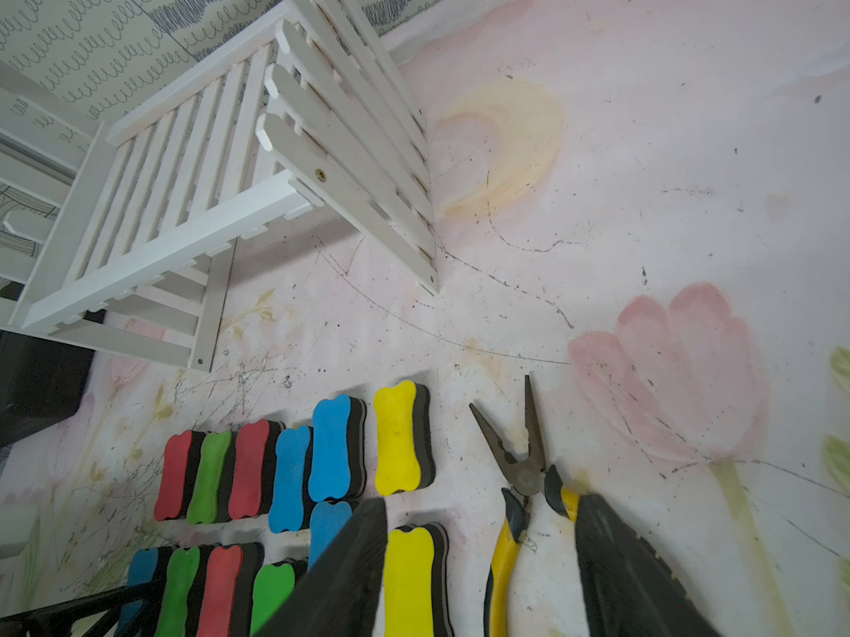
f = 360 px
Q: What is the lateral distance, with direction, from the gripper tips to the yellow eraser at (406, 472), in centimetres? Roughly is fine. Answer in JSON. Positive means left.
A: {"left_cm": 5}
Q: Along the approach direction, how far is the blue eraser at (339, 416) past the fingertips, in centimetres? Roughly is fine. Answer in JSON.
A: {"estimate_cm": 15}
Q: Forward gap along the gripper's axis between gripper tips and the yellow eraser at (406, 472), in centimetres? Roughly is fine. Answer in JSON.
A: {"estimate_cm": 11}
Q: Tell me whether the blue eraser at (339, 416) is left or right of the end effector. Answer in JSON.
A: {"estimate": "left"}
